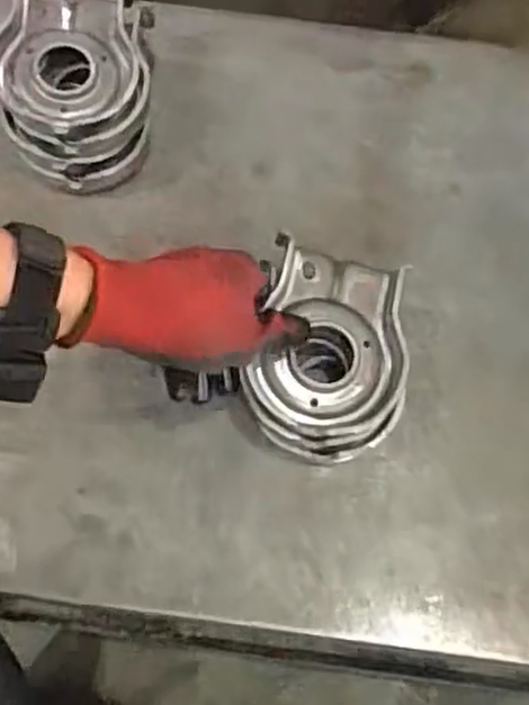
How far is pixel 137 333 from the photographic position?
39.3 centimetres

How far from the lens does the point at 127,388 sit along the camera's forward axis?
0.53m

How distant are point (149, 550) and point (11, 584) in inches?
3.46

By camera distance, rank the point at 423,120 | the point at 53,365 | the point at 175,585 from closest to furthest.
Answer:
the point at 175,585
the point at 53,365
the point at 423,120

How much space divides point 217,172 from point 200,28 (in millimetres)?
154

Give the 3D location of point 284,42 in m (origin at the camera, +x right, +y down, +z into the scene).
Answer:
(0.017, -0.267, 0.662)

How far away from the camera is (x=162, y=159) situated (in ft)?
1.99

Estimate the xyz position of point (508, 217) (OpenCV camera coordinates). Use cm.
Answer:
(19.8, -11.0, 61.9)

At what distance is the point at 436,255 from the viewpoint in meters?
0.59

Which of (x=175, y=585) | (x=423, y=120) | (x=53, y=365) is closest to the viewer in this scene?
(x=175, y=585)

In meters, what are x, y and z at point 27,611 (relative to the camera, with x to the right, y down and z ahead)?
(-0.316, 0.346, 1.020)

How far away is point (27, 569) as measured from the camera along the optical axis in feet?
1.59

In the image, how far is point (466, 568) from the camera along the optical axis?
1.629ft

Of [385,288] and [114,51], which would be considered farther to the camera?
[114,51]

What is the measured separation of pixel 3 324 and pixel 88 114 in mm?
266

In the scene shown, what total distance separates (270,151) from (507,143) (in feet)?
0.66

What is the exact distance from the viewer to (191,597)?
1.567 feet

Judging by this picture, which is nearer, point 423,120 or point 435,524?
point 435,524

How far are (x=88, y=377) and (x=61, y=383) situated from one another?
19 millimetres

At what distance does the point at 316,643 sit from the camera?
1.05 metres

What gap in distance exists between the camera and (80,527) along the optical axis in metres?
0.50

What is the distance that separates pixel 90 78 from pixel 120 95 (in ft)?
0.10

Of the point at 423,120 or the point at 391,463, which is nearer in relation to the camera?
the point at 391,463
